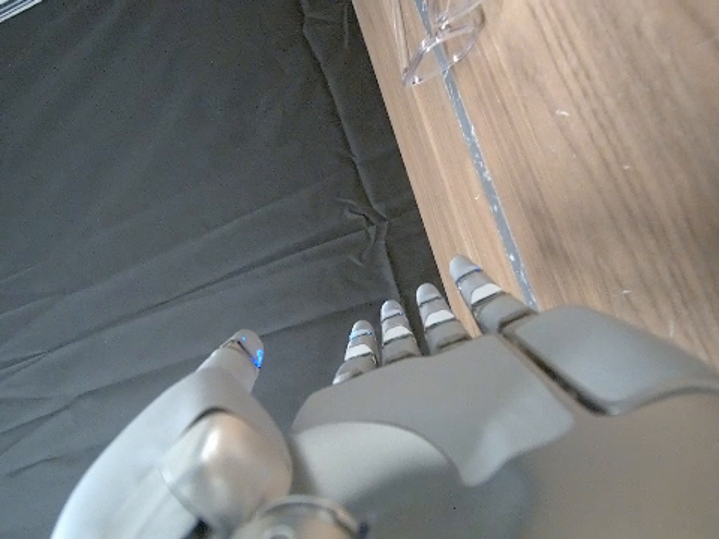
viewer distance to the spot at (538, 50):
172mm
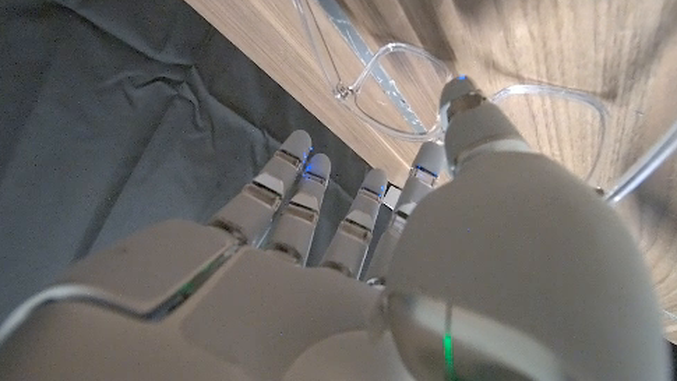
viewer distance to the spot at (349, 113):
385mm
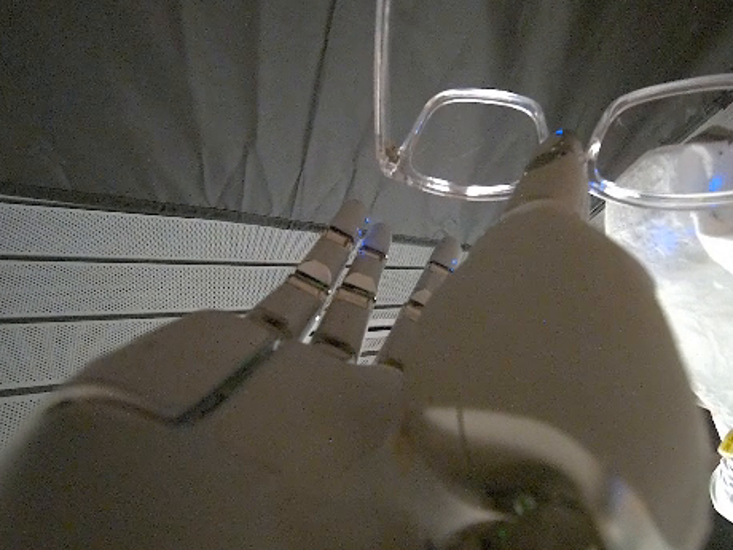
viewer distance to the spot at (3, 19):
467mm
